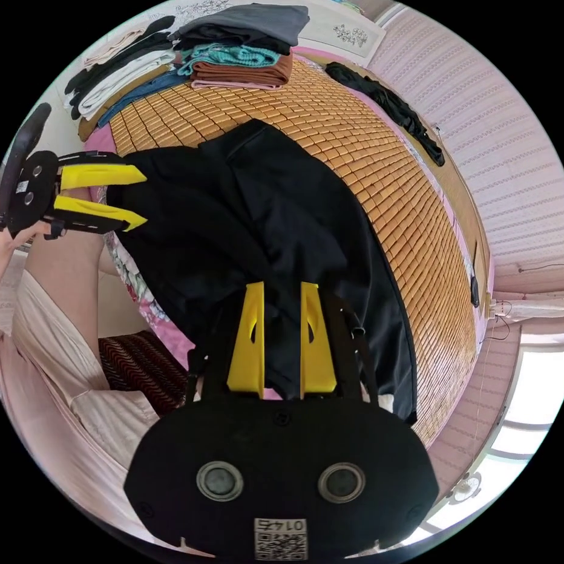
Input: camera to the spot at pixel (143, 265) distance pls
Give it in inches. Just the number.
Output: 6
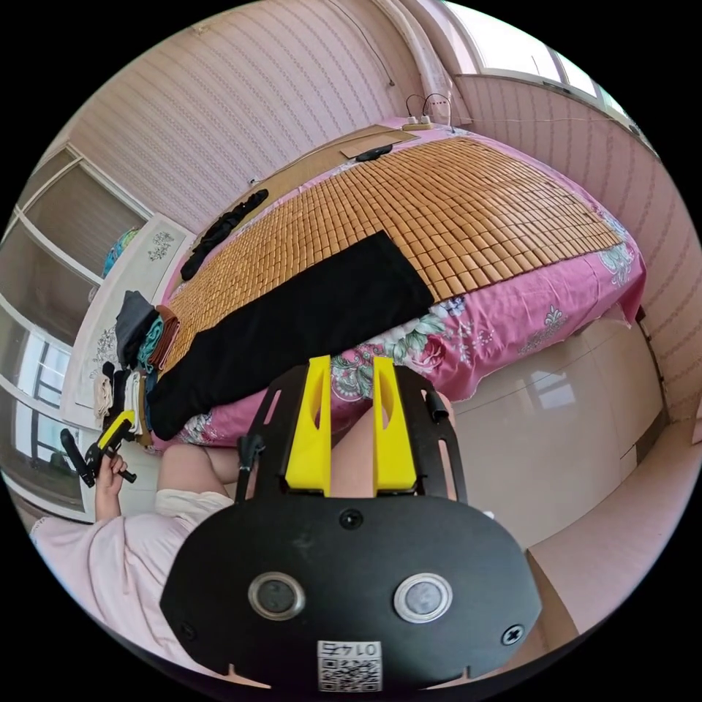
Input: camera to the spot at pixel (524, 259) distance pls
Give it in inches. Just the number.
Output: 9
